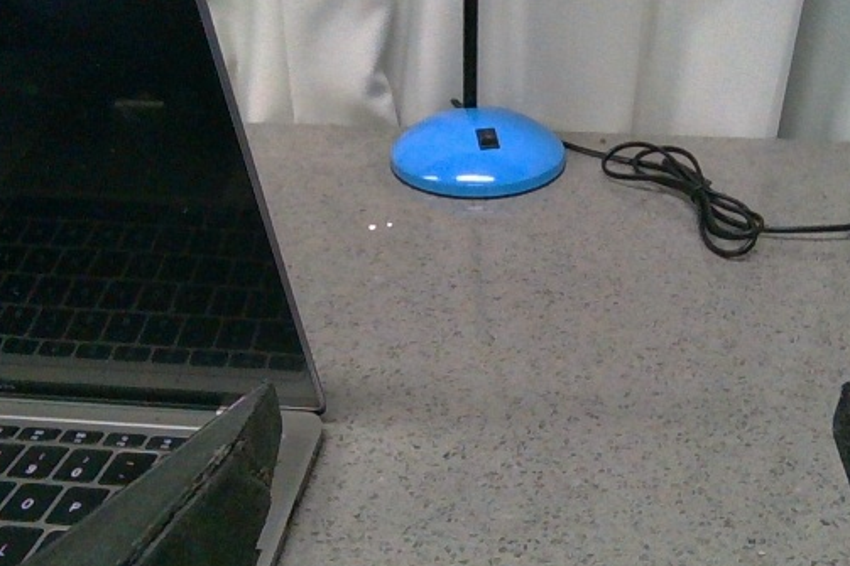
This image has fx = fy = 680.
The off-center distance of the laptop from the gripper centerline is 0.156 m left.
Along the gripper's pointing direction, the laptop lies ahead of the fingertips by 0.146 m.
